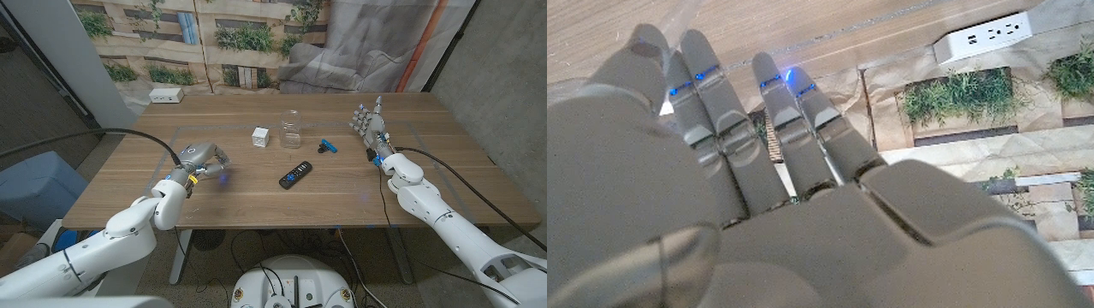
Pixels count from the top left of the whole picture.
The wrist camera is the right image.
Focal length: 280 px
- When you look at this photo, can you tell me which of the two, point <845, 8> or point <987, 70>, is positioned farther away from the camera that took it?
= point <987, 70>
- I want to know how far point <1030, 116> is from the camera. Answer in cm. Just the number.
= 65.0
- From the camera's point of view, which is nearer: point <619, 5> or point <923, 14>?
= point <619, 5>
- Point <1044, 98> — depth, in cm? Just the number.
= 64.4
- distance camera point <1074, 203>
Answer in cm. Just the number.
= 65.2
